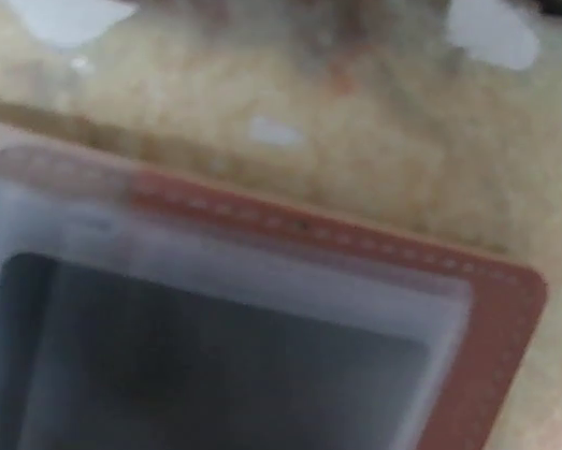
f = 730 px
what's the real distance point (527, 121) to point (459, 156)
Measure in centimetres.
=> Looks like 1cm.
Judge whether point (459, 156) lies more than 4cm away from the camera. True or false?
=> True.
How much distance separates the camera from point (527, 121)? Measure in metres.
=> It's 0.09m away.
